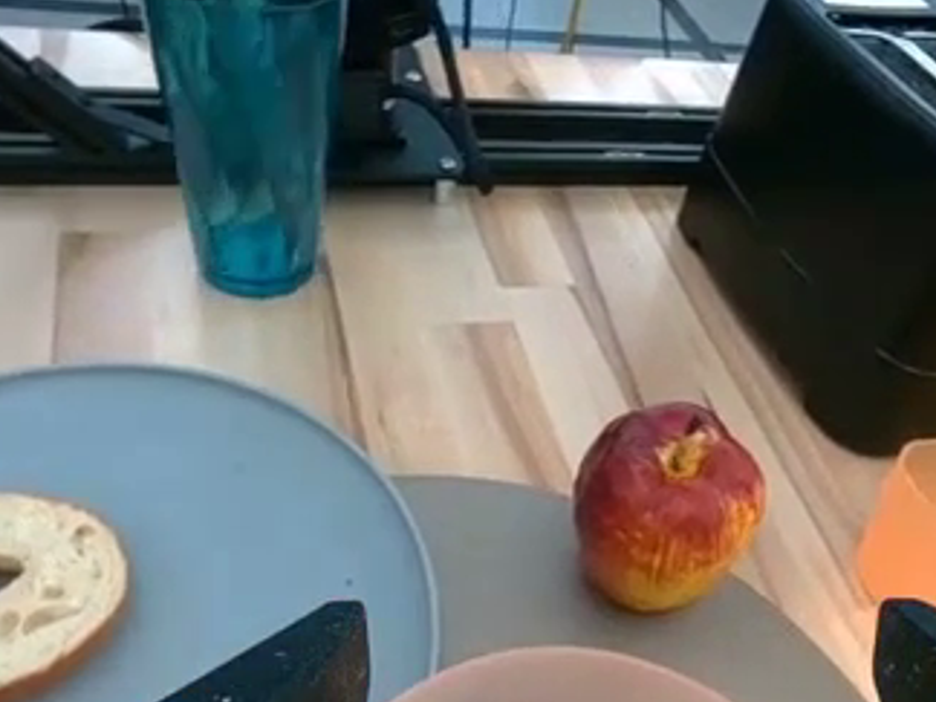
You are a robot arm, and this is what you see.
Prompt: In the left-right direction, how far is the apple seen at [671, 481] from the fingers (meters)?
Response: That's 0.037 meters right.

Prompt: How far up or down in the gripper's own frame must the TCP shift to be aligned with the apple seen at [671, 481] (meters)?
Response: Move the gripper 0.070 meters down.

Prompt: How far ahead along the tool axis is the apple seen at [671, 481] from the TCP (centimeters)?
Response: 23.3 centimeters ahead.

